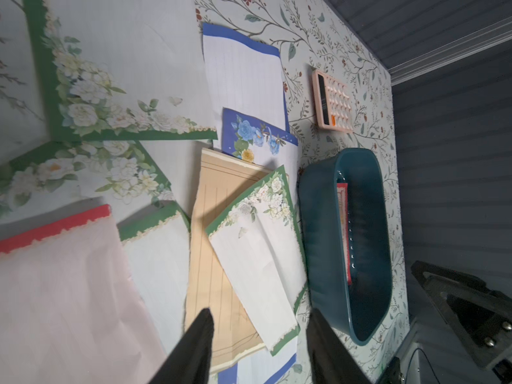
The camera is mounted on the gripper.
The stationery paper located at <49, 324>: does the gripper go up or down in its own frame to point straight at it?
down
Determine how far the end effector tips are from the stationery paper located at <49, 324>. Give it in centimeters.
approx. 13.3 cm
